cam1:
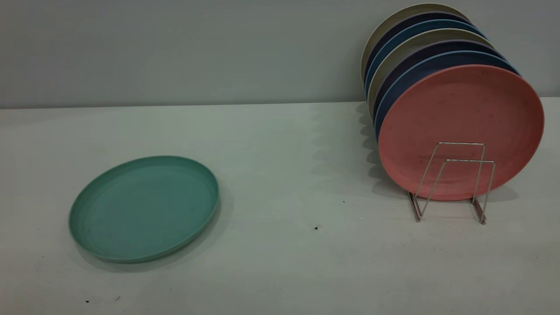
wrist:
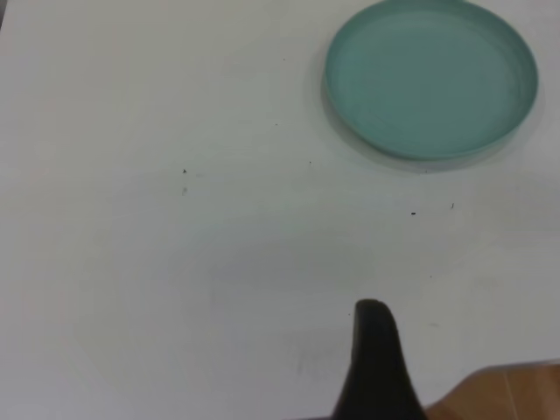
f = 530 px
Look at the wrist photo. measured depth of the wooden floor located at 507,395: 400 mm.
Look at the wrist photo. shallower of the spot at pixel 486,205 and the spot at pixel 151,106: The spot at pixel 486,205.
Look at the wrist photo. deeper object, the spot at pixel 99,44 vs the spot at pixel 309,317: The spot at pixel 99,44.
